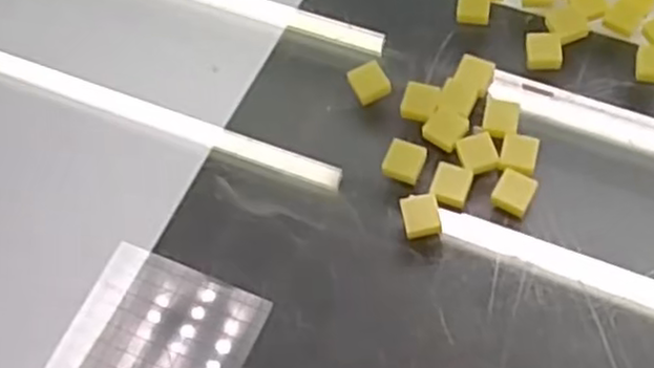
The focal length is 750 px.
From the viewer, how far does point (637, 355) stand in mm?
830

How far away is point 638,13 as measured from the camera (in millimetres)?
229

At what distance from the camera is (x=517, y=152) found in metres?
0.214

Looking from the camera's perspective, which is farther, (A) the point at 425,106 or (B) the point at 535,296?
(B) the point at 535,296

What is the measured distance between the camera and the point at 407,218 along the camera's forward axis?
211mm

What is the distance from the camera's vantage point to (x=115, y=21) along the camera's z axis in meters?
1.121

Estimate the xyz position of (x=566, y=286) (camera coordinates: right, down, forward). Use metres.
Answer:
(0.275, 0.118, 0.844)

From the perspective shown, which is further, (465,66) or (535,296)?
(535,296)

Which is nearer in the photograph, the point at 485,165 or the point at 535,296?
the point at 485,165

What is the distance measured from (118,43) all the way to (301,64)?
280 millimetres

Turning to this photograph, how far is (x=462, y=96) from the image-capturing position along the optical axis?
224mm

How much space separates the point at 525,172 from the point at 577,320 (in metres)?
0.670

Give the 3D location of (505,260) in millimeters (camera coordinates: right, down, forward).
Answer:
(207, 89, 857)

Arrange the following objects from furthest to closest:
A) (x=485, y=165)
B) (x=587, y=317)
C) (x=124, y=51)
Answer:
1. (x=124, y=51)
2. (x=587, y=317)
3. (x=485, y=165)

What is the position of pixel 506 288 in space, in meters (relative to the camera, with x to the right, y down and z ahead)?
(0.207, 0.121, 0.852)

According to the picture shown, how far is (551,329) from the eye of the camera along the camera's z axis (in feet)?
2.766

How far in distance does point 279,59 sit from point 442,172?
86.1 centimetres

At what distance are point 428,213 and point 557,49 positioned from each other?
68mm

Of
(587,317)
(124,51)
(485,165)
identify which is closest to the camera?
(485,165)

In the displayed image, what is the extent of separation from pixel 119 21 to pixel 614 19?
99.3 centimetres

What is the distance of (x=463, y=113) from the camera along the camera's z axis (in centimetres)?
22.2

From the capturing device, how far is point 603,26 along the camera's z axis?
23.1 centimetres

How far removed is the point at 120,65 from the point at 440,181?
3.170ft
